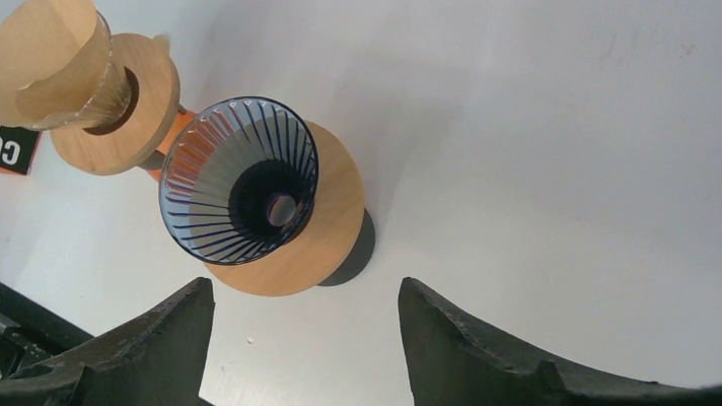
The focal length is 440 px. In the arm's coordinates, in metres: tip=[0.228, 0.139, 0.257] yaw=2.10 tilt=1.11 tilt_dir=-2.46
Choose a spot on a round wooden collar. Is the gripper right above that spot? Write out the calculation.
Round wooden collar: pixel (302, 261)
Spot straight below the gripper: (394, 308)
Offset right in the picture ≈ -0.039 m
Offset up in the picture ≈ 0.025 m
Picture right, in the arm's axes = (cos(yaw), sin(yaw)) = (cos(2.10), sin(2.10)) = (-0.505, 0.863)
Picture up, in the arm's axes = (-sin(yaw), cos(yaw)) = (-0.863, -0.505)
Move = offset right · picture right + offset up · picture up = -0.039 · (-0.505, 0.863) + 0.025 · (-0.863, -0.505) = (-0.002, -0.046) m
Goal = tip + move = (0.228, 0.139) + (-0.002, -0.046) = (0.226, 0.093) m
Distance to move = √((-0.002)² + (-0.046)²) = 0.046 m
Lined up (within 0.02 m)? 0.046 ≥ 0.02, so no
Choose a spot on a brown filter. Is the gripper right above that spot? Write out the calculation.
Brown filter: pixel (52, 83)
Spot straight below the gripper: (394, 308)
Offset right in the picture ≈ -0.181 m
Offset up in the picture ≈ 0.132 m
Picture right, in the arm's axes = (cos(yaw), sin(yaw)) = (cos(2.10), sin(2.10)) = (-0.505, 0.863)
Picture up, in the arm's axes = (-sin(yaw), cos(yaw)) = (-0.863, -0.505)
Move = offset right · picture right + offset up · picture up = -0.181 · (-0.505, 0.863) + 0.132 · (-0.863, -0.505) = (-0.023, -0.223) m
Goal = tip + move = (0.228, 0.139) + (-0.023, -0.223) = (0.205, -0.084) m
Distance to move = √((-0.023)² + (-0.223)²) = 0.224 m
Lined up (within 0.02 m)? 0.224 ≥ 0.02, so no
